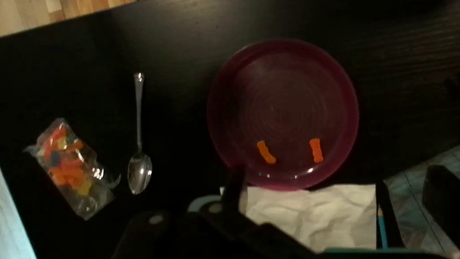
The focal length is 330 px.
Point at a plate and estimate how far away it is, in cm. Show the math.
Pixel: (282, 97)
Edge pixels: (206, 114), (359, 114)
Size in pixels = 359 - 206 = 153 px
True size ~ 18.9 cm
Depth = focal length * true size / size in pixels = 330 * 18.9 / 153 = 40.8 cm
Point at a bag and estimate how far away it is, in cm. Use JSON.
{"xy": [71, 164], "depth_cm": 48.3}
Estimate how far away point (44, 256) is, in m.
0.554
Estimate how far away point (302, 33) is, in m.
0.389
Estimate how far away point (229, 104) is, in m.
0.427
